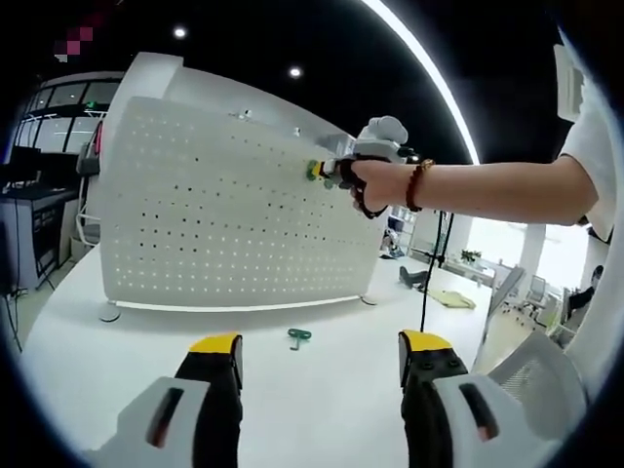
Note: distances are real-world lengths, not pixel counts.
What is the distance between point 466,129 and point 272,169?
113.73 inches

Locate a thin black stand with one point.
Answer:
(431,268)

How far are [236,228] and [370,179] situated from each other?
24.7cm

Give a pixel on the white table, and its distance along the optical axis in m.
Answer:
(302, 389), 0.234 m

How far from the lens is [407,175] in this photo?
213 mm

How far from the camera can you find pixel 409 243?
15.370 ft

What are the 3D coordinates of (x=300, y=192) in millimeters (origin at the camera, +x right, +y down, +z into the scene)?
(-34, -95, 418)

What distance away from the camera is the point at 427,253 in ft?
6.405

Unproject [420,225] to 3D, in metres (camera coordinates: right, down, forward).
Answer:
(2.548, -0.318, 4.630)

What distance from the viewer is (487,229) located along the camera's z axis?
3.924m

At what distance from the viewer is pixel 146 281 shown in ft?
0.882

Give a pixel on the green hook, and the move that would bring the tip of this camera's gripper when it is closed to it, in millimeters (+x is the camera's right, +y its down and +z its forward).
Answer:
(313, 171), offset (-5, -180, 257)

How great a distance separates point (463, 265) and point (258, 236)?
3.588 metres

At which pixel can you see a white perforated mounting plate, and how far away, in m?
(224,210), 0.335 m

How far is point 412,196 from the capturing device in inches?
8.32

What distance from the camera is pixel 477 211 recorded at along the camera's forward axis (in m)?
0.169

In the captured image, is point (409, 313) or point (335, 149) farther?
point (335, 149)

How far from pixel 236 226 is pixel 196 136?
18.0cm

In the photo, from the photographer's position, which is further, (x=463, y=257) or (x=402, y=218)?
(x=402, y=218)

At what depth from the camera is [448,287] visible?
104.7cm

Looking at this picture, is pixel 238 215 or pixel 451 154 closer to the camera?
pixel 238 215
